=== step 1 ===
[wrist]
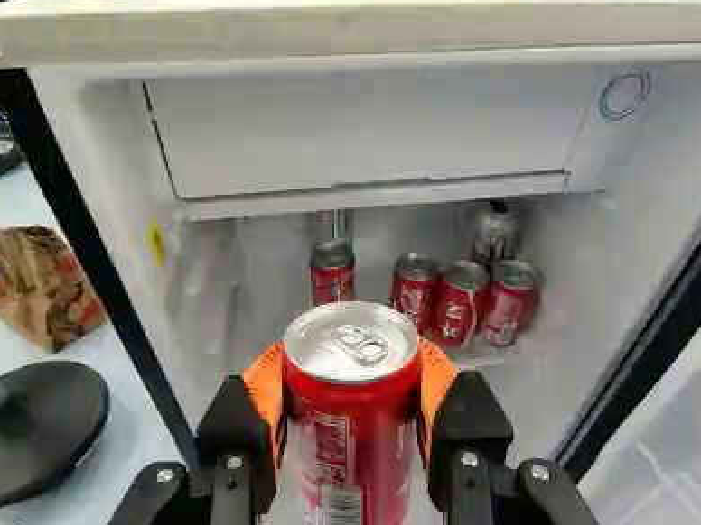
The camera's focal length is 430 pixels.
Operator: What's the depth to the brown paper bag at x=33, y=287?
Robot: ~39.1 inches
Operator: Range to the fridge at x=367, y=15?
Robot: ~8.1 inches
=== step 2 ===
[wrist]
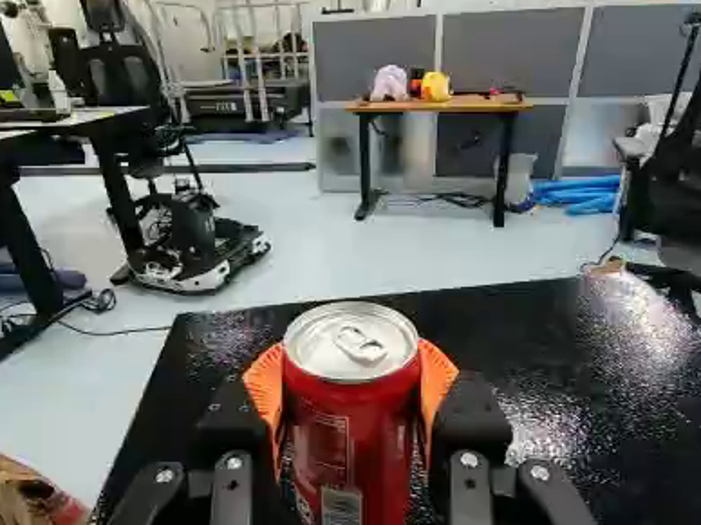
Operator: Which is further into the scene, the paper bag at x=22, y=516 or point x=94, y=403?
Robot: Point x=94, y=403
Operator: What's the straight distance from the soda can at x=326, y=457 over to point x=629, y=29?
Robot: ~127.4 inches
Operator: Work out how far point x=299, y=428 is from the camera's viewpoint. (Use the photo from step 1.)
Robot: ~6.9 inches
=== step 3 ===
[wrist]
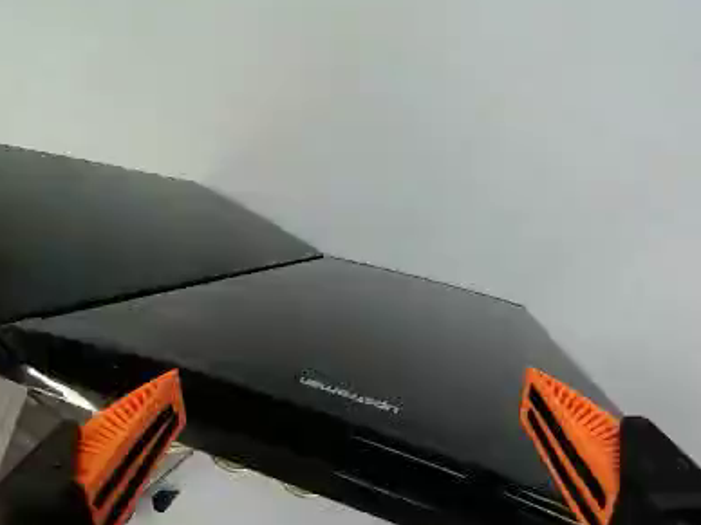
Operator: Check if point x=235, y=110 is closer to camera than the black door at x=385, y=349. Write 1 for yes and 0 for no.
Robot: 0
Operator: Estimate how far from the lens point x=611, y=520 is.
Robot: ~4.5 inches
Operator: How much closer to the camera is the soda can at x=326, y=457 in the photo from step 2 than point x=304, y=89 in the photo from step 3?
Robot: 34.4 inches
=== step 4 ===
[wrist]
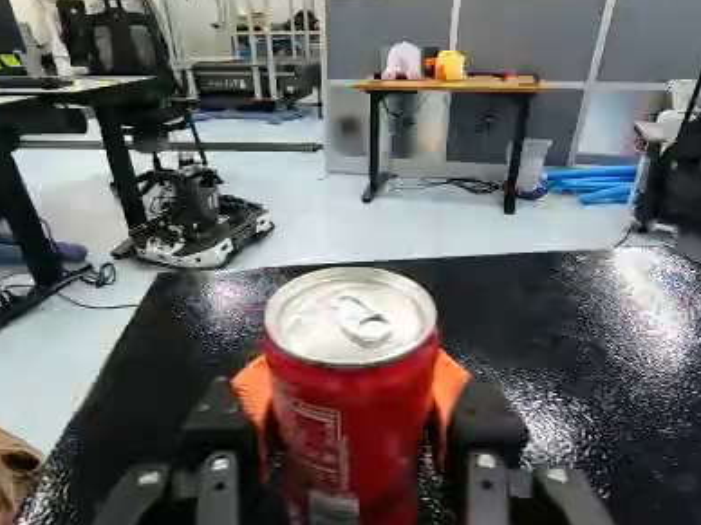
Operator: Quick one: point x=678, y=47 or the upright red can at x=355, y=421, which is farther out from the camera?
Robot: Point x=678, y=47
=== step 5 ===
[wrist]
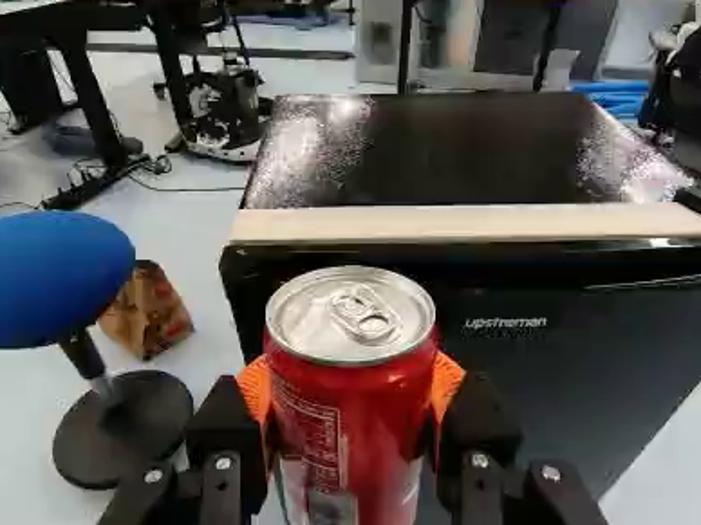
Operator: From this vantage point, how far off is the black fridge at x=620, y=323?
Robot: ~14.8 inches
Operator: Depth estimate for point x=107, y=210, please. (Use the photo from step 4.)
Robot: ~109.7 inches
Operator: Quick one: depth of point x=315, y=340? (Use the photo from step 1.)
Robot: ~7.0 inches
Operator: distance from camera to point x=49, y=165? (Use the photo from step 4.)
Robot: ~147.6 inches
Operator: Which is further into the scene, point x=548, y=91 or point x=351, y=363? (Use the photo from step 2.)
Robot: Point x=548, y=91
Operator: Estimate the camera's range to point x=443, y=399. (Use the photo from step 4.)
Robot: ~5.9 inches
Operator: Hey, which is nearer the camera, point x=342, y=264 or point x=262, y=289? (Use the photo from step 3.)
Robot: Point x=262, y=289
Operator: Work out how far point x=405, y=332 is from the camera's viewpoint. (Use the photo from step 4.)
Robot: ~5.1 inches
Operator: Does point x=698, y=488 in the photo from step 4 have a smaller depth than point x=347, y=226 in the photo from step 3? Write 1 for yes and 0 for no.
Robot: 1
